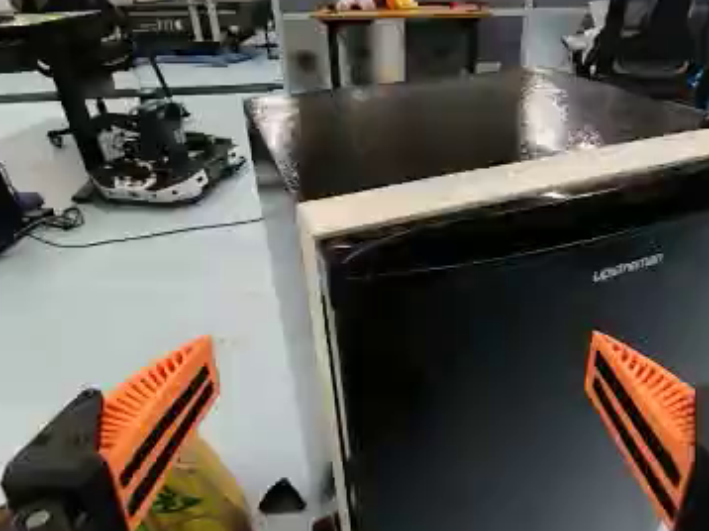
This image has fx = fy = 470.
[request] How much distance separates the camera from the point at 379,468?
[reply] 0.363 m
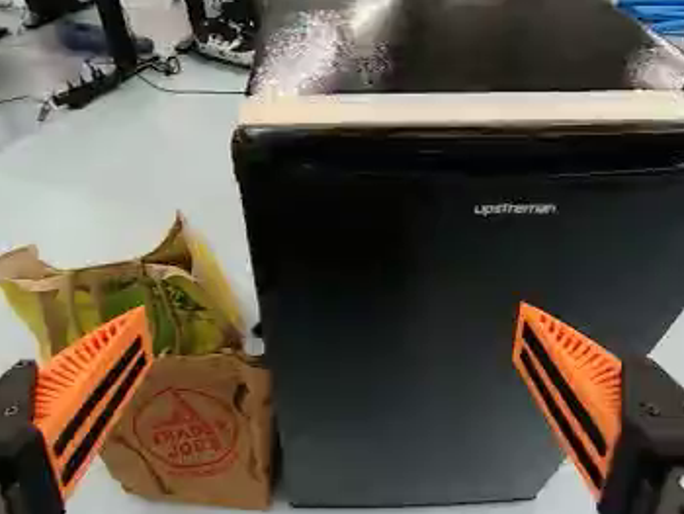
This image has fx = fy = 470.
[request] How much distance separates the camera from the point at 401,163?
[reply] 0.358 m
